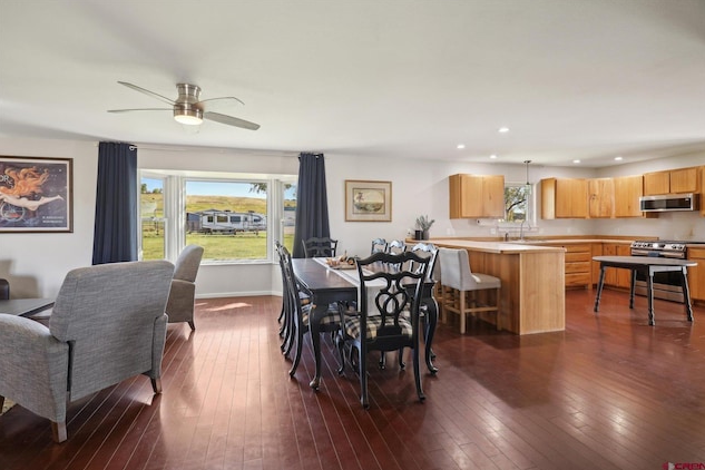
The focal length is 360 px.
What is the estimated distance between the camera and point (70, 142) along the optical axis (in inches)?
187

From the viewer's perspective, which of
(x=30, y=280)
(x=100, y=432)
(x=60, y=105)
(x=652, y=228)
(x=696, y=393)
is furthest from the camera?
(x=652, y=228)

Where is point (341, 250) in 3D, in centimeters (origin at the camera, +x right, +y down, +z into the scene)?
(-19, 25, 595)

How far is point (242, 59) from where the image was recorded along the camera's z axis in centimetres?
245

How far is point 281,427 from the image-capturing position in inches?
81.9

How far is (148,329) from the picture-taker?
2366 millimetres

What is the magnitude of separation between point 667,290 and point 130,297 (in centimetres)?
658

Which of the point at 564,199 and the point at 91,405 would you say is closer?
the point at 91,405

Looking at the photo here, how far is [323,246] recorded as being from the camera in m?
5.48

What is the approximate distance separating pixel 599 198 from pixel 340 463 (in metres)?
7.00

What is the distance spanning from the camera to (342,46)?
2.28 metres

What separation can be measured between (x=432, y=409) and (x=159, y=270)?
1957mm

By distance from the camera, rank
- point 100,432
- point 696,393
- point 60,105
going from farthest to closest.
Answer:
point 60,105, point 696,393, point 100,432

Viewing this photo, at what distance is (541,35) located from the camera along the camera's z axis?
2.15 m

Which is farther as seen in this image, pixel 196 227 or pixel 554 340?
pixel 196 227

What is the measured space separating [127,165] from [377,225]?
149 inches

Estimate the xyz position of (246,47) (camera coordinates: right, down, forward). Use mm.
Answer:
(-681, -1209, 2286)

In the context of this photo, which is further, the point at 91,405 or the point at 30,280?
the point at 30,280

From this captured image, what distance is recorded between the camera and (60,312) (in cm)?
189

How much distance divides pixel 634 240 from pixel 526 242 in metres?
2.07

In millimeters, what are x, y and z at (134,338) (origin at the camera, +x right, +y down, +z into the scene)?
(-1410, 666, 2294)

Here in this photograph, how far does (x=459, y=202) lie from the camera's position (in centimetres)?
617

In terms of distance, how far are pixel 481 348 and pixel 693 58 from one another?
8.92ft
